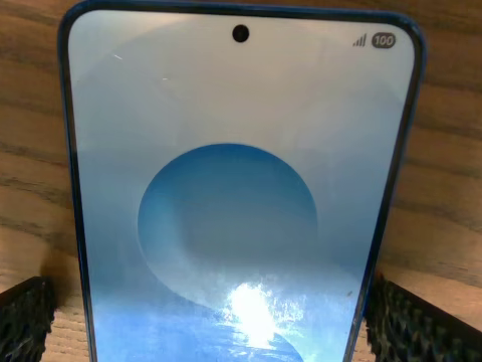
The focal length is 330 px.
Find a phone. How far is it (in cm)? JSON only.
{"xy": [238, 104], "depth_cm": 7.0}
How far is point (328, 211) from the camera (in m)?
0.08
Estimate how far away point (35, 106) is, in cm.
7.8
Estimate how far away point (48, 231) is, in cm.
8.9
